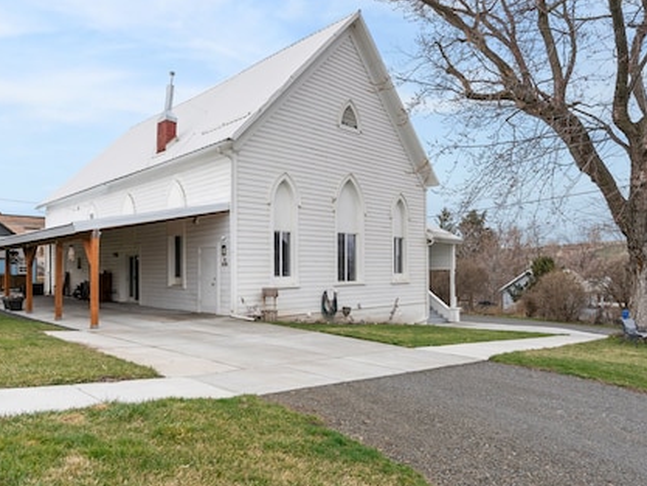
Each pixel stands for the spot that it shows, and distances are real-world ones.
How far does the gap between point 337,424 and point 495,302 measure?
37052 mm

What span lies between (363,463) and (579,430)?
299cm

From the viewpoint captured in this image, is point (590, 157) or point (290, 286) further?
point (290, 286)

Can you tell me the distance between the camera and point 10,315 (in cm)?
1586

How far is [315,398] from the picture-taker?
21.4 feet

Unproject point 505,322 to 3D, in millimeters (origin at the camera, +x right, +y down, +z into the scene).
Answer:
(9351, 4123, 28318)

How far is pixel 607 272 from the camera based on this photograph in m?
30.6

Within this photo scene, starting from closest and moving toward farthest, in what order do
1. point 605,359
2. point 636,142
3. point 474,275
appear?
1. point 605,359
2. point 636,142
3. point 474,275

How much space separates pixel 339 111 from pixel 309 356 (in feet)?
38.1

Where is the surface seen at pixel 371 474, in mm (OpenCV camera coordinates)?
(368, 1803, 4159)

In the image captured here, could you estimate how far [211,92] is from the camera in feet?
77.4

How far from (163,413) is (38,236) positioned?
1197 centimetres

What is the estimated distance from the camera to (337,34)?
18.5m

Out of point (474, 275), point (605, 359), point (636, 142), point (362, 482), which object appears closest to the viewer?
point (362, 482)

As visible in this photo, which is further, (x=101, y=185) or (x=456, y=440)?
(x=101, y=185)

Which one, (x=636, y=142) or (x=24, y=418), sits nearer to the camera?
(x=24, y=418)

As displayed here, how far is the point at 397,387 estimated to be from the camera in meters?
7.43

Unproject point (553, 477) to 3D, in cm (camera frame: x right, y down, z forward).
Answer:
(191, 197, 457)

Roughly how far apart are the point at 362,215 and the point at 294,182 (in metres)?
3.48

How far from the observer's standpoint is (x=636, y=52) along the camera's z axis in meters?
12.5

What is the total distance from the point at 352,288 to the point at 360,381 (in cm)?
1182

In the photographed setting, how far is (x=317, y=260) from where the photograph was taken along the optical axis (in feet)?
59.7

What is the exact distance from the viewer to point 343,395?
6.80 m
